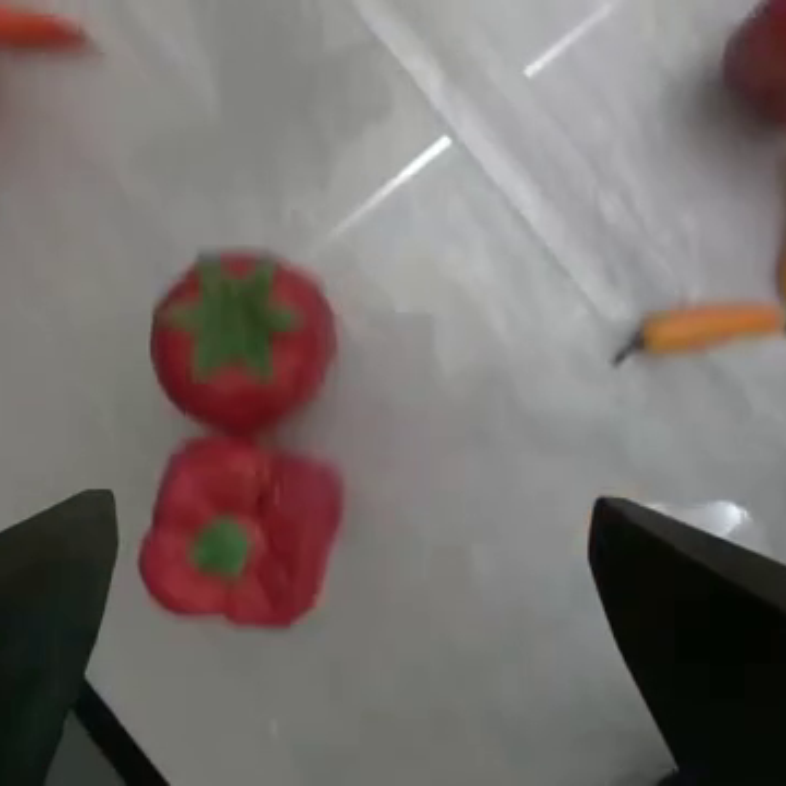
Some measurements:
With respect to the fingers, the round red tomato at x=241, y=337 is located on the left.
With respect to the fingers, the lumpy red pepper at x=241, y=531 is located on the left.
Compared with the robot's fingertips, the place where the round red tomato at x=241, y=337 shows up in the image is higher.
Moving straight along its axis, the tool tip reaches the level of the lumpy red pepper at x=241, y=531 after 4.3in.
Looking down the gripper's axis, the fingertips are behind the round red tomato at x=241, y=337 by 5.2in.
